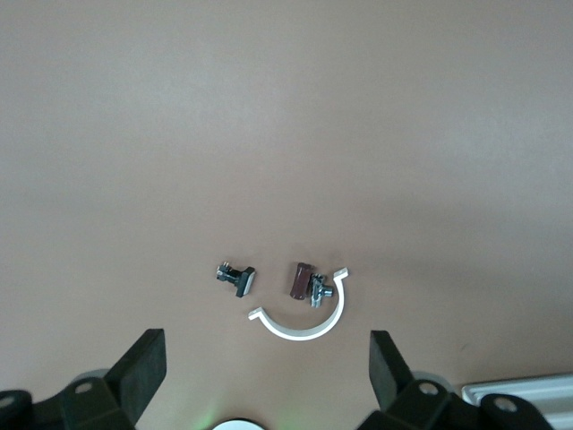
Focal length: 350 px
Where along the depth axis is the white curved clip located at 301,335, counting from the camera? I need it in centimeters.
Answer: 64.0 centimetres
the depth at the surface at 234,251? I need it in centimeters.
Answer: 63.3 centimetres
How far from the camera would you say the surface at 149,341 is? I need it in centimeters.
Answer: 13.8 centimetres
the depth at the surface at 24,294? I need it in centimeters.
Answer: 67.8 centimetres
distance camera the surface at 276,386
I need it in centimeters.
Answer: 68.4 centimetres
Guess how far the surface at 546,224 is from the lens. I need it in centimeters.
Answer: 58.7 centimetres
